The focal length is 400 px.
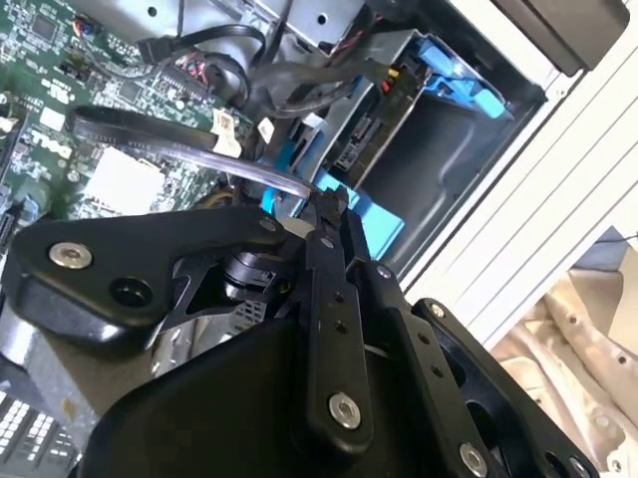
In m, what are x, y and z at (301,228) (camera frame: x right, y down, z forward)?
(-0.005, -0.003, 0.128)

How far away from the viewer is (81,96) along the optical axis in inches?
10.70

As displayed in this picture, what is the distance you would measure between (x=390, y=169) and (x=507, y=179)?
175mm

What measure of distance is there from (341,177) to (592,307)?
829 mm

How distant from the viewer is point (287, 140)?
23.6 cm

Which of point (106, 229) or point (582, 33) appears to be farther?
point (582, 33)

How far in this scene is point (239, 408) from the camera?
6.4cm

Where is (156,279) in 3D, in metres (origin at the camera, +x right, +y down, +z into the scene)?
(-0.030, 0.008, 0.073)

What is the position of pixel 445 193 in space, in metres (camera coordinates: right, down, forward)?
(0.070, -0.024, 0.216)

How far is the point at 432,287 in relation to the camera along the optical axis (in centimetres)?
42.8

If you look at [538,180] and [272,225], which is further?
[538,180]

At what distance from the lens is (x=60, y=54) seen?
10.22 inches

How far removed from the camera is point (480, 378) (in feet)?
0.32

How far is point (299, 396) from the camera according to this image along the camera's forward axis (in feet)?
0.22

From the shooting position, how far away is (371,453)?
0.07m

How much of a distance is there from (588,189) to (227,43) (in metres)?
0.38

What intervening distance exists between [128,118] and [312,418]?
12.3 cm

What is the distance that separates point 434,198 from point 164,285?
17.9 cm

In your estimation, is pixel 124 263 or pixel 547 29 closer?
pixel 124 263

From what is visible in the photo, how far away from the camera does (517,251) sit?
1.400 feet

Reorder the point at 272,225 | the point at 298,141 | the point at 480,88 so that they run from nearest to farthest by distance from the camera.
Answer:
1. the point at 272,225
2. the point at 480,88
3. the point at 298,141

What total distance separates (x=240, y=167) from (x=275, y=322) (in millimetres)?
75

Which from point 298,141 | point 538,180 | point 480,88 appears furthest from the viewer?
point 538,180
